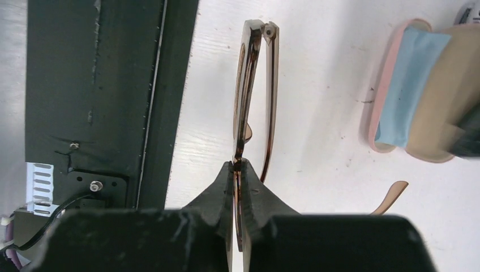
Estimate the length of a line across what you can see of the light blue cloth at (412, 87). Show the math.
Real size ≈ 13.9 cm
Endpoints: (396, 145), (428, 31)
Size in the image = √((428 − 396)² + (145 − 31)²) = 118 px
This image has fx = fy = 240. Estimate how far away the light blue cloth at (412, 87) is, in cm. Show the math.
Depth = focal length × real size / size in the image = 240 × 13.9 / 118 = 28.3 cm
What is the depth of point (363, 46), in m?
0.296
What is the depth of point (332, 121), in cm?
31.7
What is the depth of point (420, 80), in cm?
28.8
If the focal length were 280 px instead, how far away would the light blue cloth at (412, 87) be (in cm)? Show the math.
Depth = focal length × real size / size in the image = 280 × 13.9 / 118 = 33.0 cm
